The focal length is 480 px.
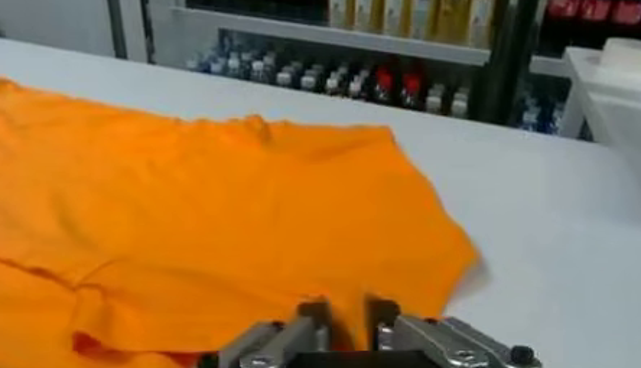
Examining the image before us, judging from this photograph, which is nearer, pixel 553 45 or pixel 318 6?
pixel 553 45

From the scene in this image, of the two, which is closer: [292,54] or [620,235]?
[620,235]

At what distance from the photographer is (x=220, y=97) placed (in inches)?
22.88

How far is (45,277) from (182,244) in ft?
0.271

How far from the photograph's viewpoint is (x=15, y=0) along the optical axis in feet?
7.296

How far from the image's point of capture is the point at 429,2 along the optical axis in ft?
3.883

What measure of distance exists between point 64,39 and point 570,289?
245.6 cm

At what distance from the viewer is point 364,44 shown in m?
1.248

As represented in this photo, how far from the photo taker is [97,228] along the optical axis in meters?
0.339

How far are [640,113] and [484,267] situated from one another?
0.494 metres

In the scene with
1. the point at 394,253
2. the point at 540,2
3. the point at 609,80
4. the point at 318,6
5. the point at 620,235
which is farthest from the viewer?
the point at 318,6

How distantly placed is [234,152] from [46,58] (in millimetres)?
397

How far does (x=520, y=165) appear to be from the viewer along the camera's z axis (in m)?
0.472

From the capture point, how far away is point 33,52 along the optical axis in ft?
2.287

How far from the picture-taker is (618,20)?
3.560 feet

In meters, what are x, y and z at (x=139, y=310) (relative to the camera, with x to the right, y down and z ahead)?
(-0.102, 0.072, 0.269)

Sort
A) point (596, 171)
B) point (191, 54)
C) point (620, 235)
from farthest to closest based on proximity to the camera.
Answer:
point (191, 54) > point (596, 171) > point (620, 235)

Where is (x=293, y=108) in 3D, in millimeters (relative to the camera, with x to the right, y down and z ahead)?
(-31, -86, 562)

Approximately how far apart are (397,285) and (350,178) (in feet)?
0.462

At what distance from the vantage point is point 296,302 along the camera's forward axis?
280 millimetres

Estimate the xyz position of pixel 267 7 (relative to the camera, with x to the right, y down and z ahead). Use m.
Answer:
(-0.142, -0.475, 1.322)

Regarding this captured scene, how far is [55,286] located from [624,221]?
0.427m

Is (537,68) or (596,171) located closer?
(596,171)
